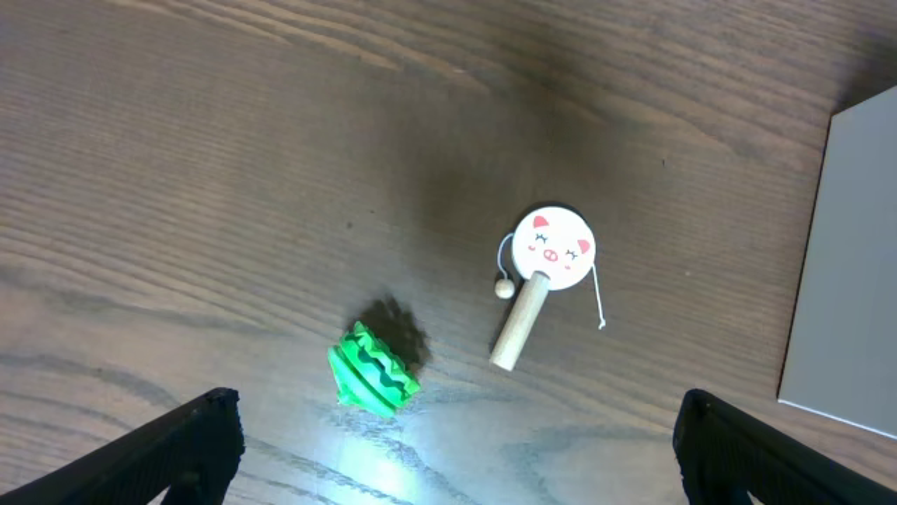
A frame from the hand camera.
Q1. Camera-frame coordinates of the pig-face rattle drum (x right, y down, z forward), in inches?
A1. (2.4, -0.3, 10.8)

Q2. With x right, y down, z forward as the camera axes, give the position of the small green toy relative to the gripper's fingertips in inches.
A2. (-1.5, 1.2, 5.3)

